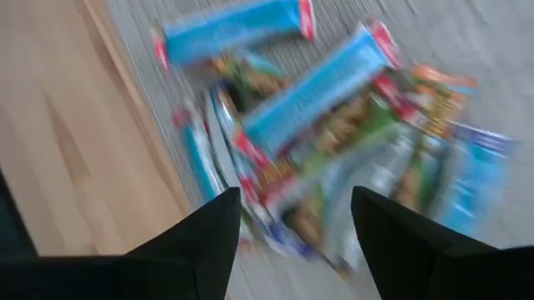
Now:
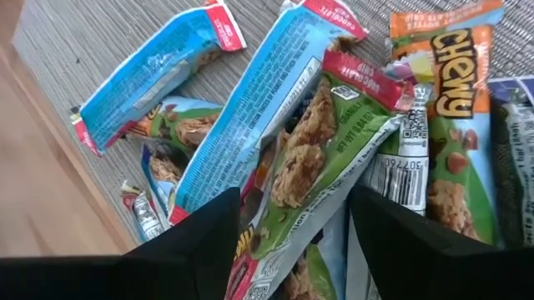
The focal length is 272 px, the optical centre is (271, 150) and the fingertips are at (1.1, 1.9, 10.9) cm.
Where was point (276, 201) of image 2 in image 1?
[321, 149]
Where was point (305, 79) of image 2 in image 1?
[357, 83]
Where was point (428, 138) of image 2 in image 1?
[412, 141]
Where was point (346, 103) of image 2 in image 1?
[379, 108]
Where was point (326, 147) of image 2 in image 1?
[361, 128]
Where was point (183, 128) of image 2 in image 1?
[254, 80]
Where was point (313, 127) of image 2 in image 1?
[357, 115]
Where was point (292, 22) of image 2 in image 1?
[362, 43]
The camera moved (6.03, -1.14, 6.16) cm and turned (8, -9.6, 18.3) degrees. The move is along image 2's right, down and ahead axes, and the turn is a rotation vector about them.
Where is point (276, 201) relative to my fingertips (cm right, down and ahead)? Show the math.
Same point in image 1: (321, 149)
Lens distortion: small
With the camera's turn undone = (321, 149) rotated by (-8, 9.6, -18.3) degrees = (373, 163)
Disparity in x = 373 - 276 = 97 px
Pixels from centre = 373 - 271 = 102 px
Depth = (focal length × move right - pixels from centre × move ahead) / disparity = (272 × 6.03 - 102 × 6.16) / 97 = (1640.16 - 628.32) / 97 = 1011.84 / 97 = 10.4 cm
Right of the camera = (x - centre x) × depth / focal length = (276 - 271) × 10.4 / 272 = 0.2 cm
Down from the camera = (y - centre y) × depth / focal length = (201 - 150) × 10.4 / 272 = 1.9 cm
From the fingertips = (right, down, depth) - fingertips = (0.2, 1.9, 10.4) - (1.1, 1.9, 10.9) = (-0.9, 0.0, -0.5) cm
Is that point where the fingertips would close? yes
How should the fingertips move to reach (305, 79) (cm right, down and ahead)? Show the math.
Same point in image 1: (357, 83)
Lens distortion: small
With the camera's turn undone = (357, 83) rotated by (-8, 9.6, -18.3) degrees = (385, 87)
Disparity in x = 385 - 305 = 80 px
Pixels from centre = 385 - 271 = 114 px
Depth = (focal length × move right - pixels from centre × move ahead) / disparity = (272 × 6.03 - 114 × 6.16) / 80 = (1640.16 - 702.24) / 80 = 937.92 / 80 = 11.7 cm
Right of the camera = (x - centre x) × depth / focal length = (305 - 271) × 11.7 / 272 = 1.5 cm
Down from the camera = (y - centre y) × depth / focal length = (79 - 150) × 11.7 / 272 = -3.1 cm
From the fingertips = (right, down, depth) - fingertips = (1.5, -3.1, 11.7) - (1.1, 1.9, 10.9) = (0.4, -5.0, 0.8) cm
Is that point where the fingertips would close? no
